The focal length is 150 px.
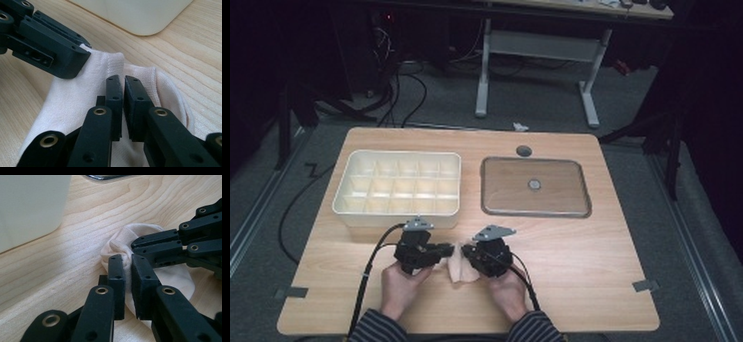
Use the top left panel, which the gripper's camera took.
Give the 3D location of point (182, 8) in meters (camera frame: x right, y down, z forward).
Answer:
(0.077, -0.080, 0.162)

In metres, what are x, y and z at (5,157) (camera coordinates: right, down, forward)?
(-0.081, 0.057, 0.114)

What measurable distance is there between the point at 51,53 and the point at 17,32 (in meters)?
0.02

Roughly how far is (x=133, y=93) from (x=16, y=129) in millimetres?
107

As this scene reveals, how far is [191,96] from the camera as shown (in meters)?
0.12

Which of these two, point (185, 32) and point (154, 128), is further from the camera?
point (185, 32)

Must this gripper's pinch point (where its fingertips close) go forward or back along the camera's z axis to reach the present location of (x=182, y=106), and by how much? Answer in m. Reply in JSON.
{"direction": "back", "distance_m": 0.020}

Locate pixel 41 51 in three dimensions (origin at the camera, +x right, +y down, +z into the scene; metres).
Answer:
(-0.039, -0.018, 0.083)

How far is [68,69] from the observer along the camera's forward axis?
0.09 m

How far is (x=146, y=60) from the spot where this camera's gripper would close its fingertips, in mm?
49

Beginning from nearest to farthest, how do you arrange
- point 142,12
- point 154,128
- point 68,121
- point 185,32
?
point 154,128
point 68,121
point 142,12
point 185,32

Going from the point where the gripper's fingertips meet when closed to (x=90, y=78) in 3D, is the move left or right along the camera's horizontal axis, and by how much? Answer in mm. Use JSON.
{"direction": "left", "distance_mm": 20}

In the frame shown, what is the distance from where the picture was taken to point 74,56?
84mm

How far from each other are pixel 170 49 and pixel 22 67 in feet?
0.51

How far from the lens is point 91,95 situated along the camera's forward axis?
90 millimetres

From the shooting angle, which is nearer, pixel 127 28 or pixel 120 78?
pixel 120 78

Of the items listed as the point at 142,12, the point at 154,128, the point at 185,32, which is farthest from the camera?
the point at 185,32

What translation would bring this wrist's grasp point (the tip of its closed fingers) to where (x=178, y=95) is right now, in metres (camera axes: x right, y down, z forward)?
(0.035, 0.001, -0.017)

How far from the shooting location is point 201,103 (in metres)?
0.12

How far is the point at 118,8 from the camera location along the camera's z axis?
144 mm

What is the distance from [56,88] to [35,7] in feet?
0.59

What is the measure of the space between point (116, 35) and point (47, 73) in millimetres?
83

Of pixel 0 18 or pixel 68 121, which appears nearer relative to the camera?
pixel 0 18

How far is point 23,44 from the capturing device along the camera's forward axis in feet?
0.26

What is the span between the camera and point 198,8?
171 millimetres

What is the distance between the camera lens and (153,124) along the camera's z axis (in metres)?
0.06

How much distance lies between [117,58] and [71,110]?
43 millimetres
